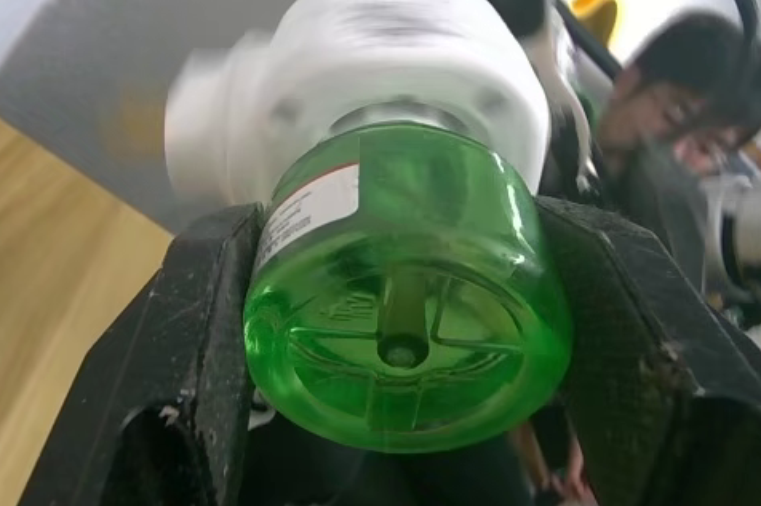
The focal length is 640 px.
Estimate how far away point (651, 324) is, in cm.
6.3
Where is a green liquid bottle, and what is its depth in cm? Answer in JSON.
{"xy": [408, 323], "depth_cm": 7.9}
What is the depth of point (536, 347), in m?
0.078
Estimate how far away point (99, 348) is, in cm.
6.5
